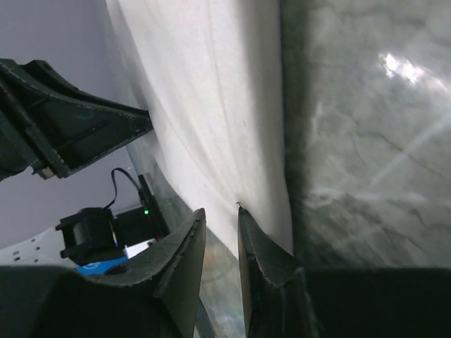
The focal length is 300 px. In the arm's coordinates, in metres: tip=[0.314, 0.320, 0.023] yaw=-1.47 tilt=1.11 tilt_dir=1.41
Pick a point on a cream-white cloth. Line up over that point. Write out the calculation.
Cream-white cloth: pixel (202, 58)
Spot straight below the gripper: (235, 211)
Gap right in the picture ≈ -0.033 m
Gap up in the picture ≈ 0.068 m
Picture right, in the arm's axes = (cos(yaw), sin(yaw)) = (cos(-1.47), sin(-1.47)) = (0.101, -0.995)
Picture up, in the arm's axes = (-sin(yaw), cos(yaw)) = (0.995, 0.101)
Move = gap right × picture right + gap up × picture up = -0.033 × (0.101, -0.995) + 0.068 × (0.995, 0.101) = (0.064, 0.040) m
Goal = tip + move = (0.314, 0.320) + (0.064, 0.040) = (0.378, 0.360) m
Distance to move = √(0.064² + 0.040²) = 0.075 m
Lined up before the move (within 0.02 m)? 0.075 ≥ 0.02, so no
